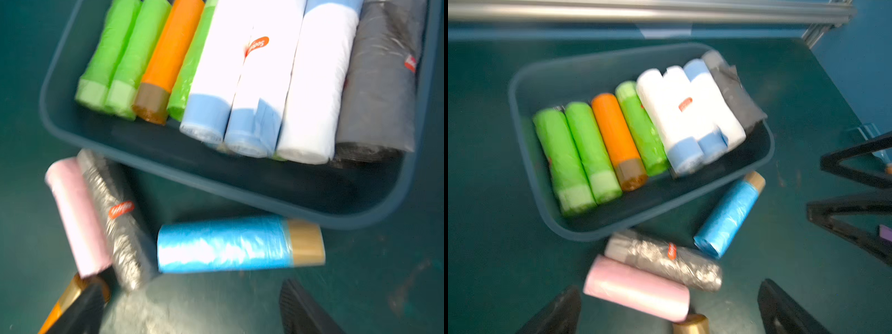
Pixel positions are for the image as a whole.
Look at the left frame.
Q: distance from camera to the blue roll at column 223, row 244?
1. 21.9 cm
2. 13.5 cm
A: 1.
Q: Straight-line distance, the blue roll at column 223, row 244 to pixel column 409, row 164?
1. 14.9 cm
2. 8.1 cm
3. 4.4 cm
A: 1.
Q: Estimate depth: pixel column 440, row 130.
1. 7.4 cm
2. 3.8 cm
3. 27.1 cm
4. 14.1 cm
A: 3.
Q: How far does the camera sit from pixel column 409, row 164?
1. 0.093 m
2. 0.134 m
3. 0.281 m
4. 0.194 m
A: 4.
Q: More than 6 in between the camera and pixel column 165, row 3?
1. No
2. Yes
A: 2.
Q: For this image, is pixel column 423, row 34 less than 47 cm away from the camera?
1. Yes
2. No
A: 1.
